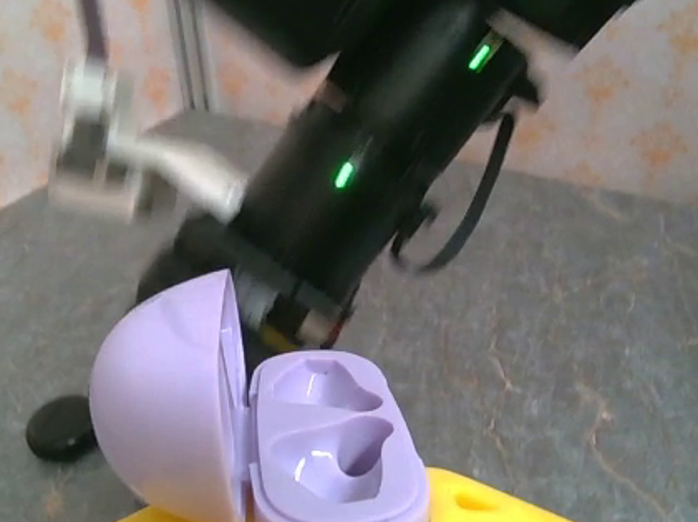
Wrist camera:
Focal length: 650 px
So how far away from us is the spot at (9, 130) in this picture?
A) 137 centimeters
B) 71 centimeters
B)

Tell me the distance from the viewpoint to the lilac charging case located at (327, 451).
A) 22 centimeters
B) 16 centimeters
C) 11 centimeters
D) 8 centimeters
D)

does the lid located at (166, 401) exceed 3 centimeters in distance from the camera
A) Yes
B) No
A)

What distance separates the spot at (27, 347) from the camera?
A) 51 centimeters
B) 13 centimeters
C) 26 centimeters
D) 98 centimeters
A)

